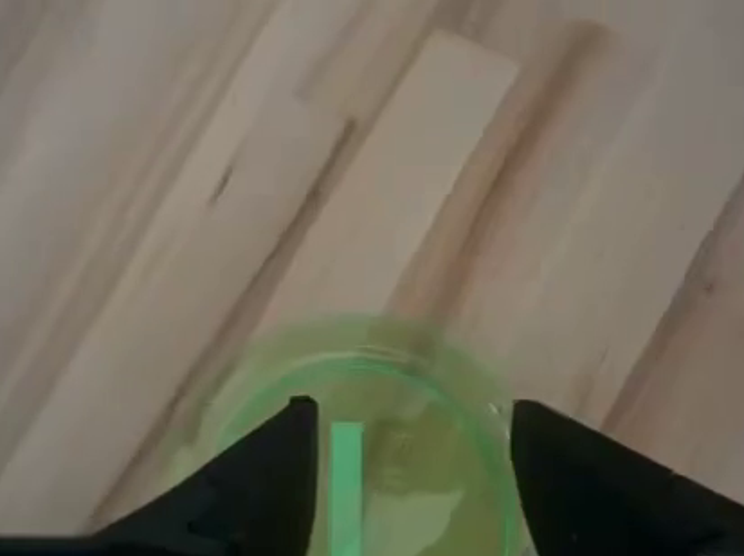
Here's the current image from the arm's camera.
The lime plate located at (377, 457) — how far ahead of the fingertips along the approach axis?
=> It's 9.4 cm.
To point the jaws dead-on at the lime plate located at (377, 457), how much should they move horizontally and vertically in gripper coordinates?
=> Move the gripper 0.8 cm left and 6.5 cm down.
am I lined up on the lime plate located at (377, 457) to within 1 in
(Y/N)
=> N
